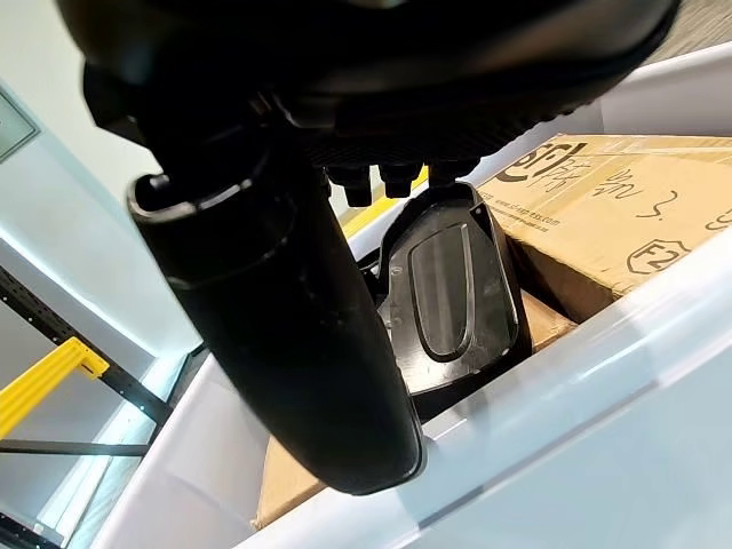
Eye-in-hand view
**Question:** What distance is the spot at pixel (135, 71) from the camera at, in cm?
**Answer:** 4.4 cm

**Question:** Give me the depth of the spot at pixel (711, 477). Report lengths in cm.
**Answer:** 12.0 cm

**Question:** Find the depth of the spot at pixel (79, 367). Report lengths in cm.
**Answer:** 71.1 cm

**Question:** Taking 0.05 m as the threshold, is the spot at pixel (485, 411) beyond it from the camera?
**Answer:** yes

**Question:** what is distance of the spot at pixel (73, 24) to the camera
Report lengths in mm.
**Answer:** 40 mm

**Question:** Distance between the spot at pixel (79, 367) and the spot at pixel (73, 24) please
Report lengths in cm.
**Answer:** 89.3 cm

